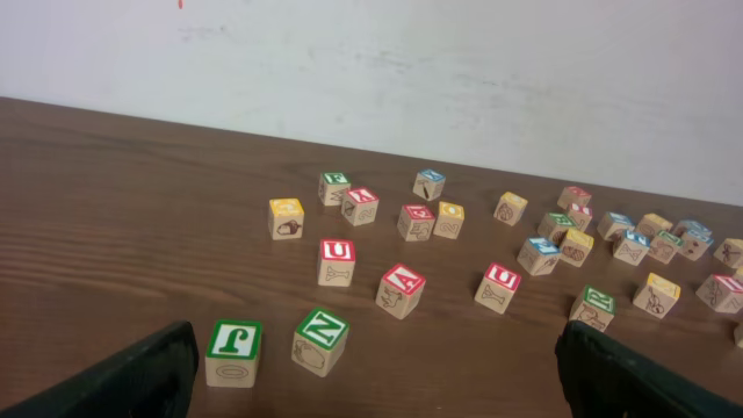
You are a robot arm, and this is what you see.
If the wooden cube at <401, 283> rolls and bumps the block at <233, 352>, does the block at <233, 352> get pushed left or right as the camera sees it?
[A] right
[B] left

[B]

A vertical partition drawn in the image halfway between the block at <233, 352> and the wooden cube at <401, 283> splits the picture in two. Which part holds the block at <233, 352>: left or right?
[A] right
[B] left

[B]

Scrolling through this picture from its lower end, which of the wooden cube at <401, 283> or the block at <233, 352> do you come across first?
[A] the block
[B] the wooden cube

[A]

